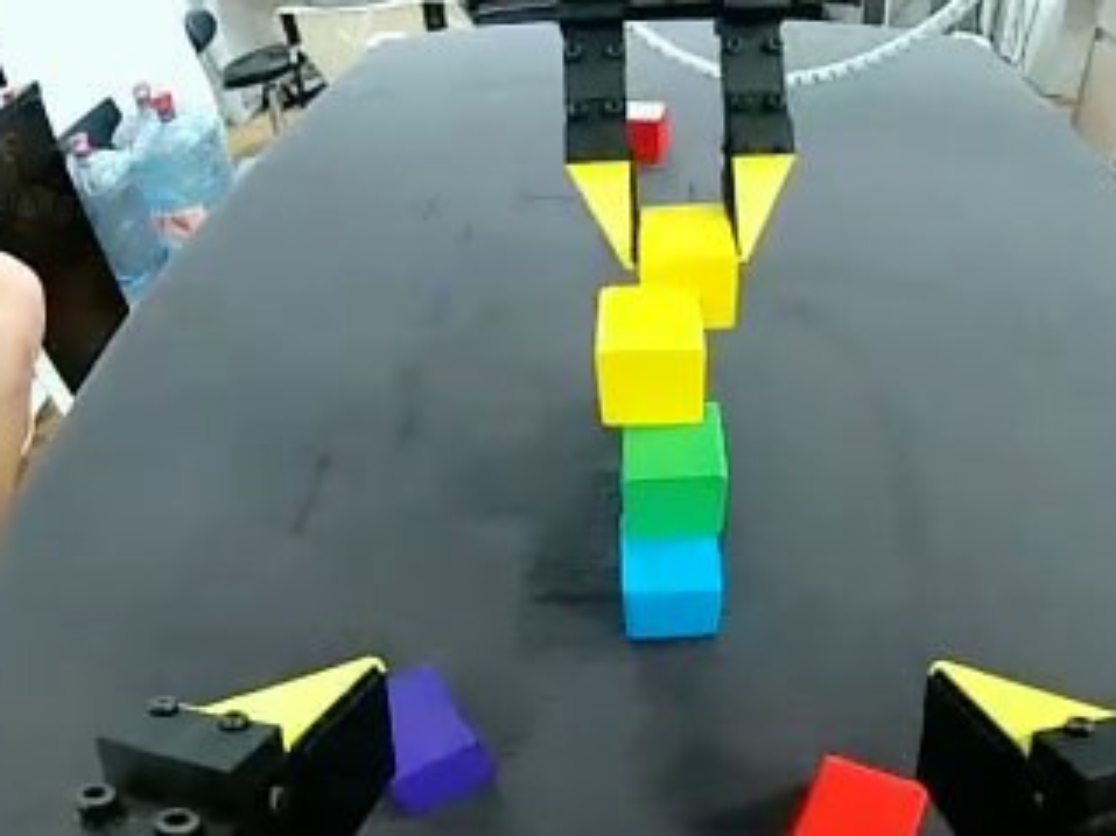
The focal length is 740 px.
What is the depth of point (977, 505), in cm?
27.0
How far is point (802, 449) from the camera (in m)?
0.294
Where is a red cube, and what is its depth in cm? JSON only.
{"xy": [855, 827], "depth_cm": 16.3}
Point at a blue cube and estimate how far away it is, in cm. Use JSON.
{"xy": [669, 578], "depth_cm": 21.8}
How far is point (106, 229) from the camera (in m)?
1.530
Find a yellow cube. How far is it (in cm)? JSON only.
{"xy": [645, 327], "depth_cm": 21.0}
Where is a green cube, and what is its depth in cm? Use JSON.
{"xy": [669, 466], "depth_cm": 21.1}
